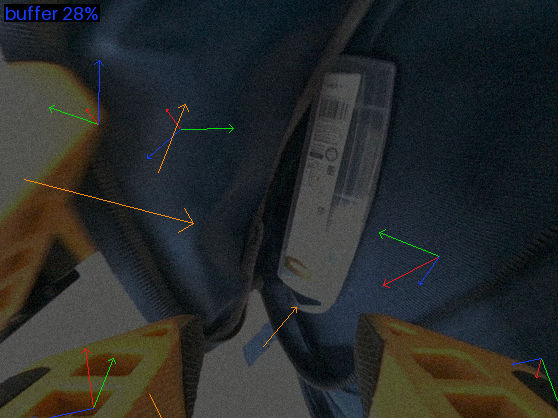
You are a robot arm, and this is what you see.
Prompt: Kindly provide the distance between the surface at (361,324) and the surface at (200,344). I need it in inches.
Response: 1.7

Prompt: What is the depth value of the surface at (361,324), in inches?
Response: 3.5

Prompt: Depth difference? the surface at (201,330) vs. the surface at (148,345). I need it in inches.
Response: 0.8

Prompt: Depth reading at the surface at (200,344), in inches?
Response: 3.6

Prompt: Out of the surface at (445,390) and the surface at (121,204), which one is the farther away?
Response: surface at (121,204)

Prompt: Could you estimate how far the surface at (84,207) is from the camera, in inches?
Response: 3.9

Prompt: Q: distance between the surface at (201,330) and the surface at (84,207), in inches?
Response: 2.0

